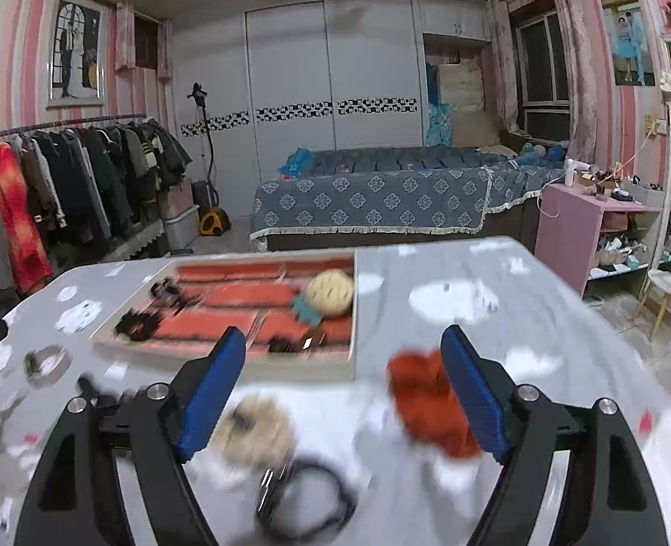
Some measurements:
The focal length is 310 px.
Q: In this picture, how far from the camera is the spot at <167, 77>, in meters? Answer in JSON.
A: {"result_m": 2.69}
Q: what is distance between the spot at <112, 153> and the spot at <242, 501>
[meters] Answer in JSON.
A: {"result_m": 2.21}
Q: How much distance separates the camera from the spot at <112, 153>, in meters? Answer in JSON.
A: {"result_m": 1.56}
Q: For this image, determine the depth of the spot at <320, 406>. [meters] Answer in JSON.
A: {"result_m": 0.25}
Q: What depth does the camera see the spot at <242, 501> at, in meters? Answer in JSON.
A: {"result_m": 0.17}
Q: Who's closer to the camera, the spot at <427, 114> or the spot at <197, 396>? Answer in JSON.
A: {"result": "spot at <197, 396>"}
Q: Not the pixel distance, the real one: how far is the spot at <427, 114> from the spot at <197, 396>, in meters? Answer in JSON.
A: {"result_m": 3.69}
Q: What depth would a depth sensor at the camera report for the spot at <320, 37>, in meters? Answer in JSON.
A: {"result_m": 2.70}
